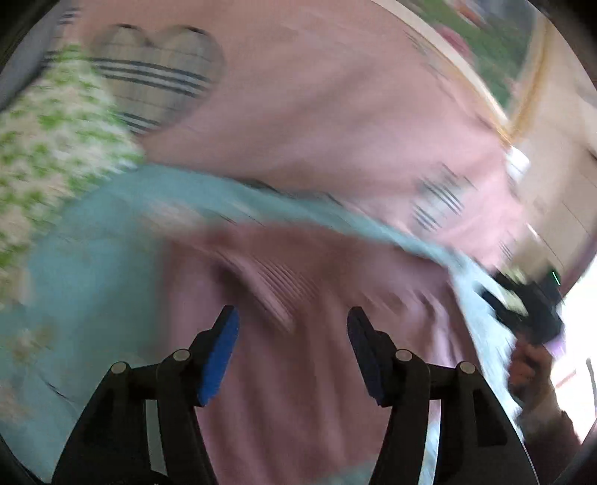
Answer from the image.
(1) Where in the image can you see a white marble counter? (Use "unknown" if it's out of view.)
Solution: unknown
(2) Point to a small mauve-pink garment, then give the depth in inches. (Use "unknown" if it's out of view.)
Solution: (298,354), 8.4 in
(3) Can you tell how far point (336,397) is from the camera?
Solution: Close to 7.5 in.
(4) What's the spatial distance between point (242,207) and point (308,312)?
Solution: About 6.5 in, straight-line.
